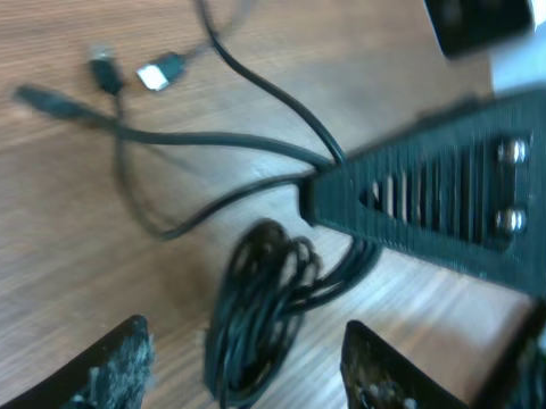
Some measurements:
(1) Guess how far point 124,167 is from the lens.
A: 0.20 m B: 0.10 m
Solution: A: 0.20 m
(2) Guess how far point 156,383 is from the lens.
A: 0.09 m B: 0.04 m C: 0.20 m D: 0.43 m
Solution: C: 0.20 m
(3) Guess how far point 390,278 is from the lens.
A: 0.47 m B: 0.32 m
Solution: B: 0.32 m
